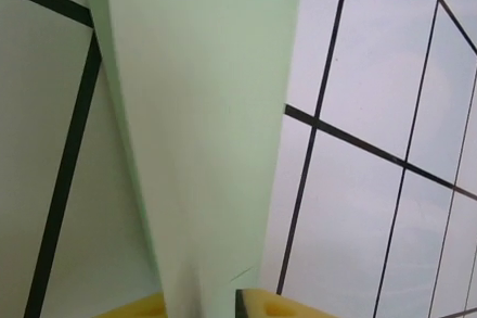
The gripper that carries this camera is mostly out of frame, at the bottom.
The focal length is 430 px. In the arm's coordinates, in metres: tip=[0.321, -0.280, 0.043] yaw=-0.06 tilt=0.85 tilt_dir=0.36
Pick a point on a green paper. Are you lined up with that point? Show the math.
Green paper: at (195, 18)
Where the gripper would land if it went straight down: (127, 264)
Error right in the image: about 0.023 m
Error up in the image: about 0.067 m
Image right, in the arm's axes = (cos(yaw), sin(yaw)) = (cos(-0.06), sin(-0.06)) = (0.998, -0.060)
Image up, in the arm's axes = (-sin(yaw), cos(yaw)) = (0.060, 0.998)
Move = error right * image right + error up * image up = 0.023 * (0.998, -0.060) + 0.067 * (0.060, 0.998) = (0.027, 0.065) m
Target = tip + move = (0.321, -0.280) + (0.027, 0.065) = (0.348, -0.215) m
Distance to move = sqrt(0.027^2 + 0.065^2) = 0.070 m
Lined up (within 0.02 m)? 0.070 >= 0.02, so no
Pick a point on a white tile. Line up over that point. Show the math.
White tile: at (388, 8)
Where the gripper would land if it went straight down: (127, 264)
Error right in the image: about 0.149 m
Error up in the image: about 0.085 m
Image right, in the arm's axes = (cos(yaw), sin(yaw)) = (cos(-0.06), sin(-0.06)) = (0.998, -0.060)
Image up, in the arm's axes = (-sin(yaw), cos(yaw)) = (0.060, 0.998)
Move = error right * image right + error up * image up = 0.149 * (0.998, -0.060) + 0.085 * (0.060, 0.998) = (0.154, 0.076) m
Target = tip + move = (0.321, -0.280) + (0.154, 0.076) = (0.475, -0.204) m
Distance to move = sqrt(0.154^2 + 0.076^2) = 0.172 m
Lined up before moving (within 0.02 m)? 0.172 >= 0.02, so no
